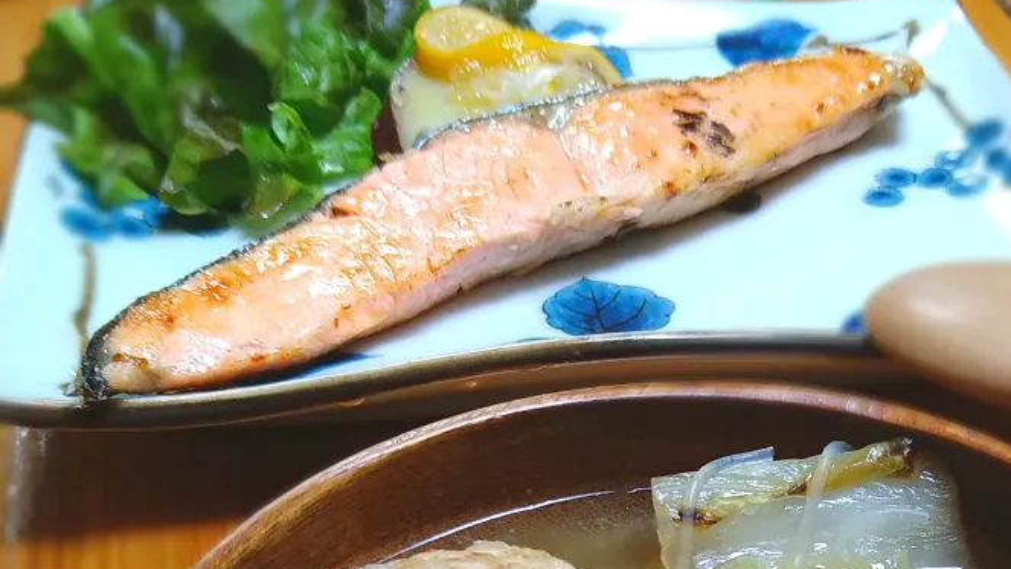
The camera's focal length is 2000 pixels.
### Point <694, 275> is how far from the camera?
About 348 mm from the camera.

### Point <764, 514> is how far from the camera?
About 262 mm from the camera.

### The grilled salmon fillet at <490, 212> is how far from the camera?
About 338 mm from the camera.

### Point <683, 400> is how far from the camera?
About 261 mm from the camera.

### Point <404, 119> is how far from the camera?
About 375 mm from the camera.

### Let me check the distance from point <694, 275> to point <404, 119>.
My estimate is 70 mm.

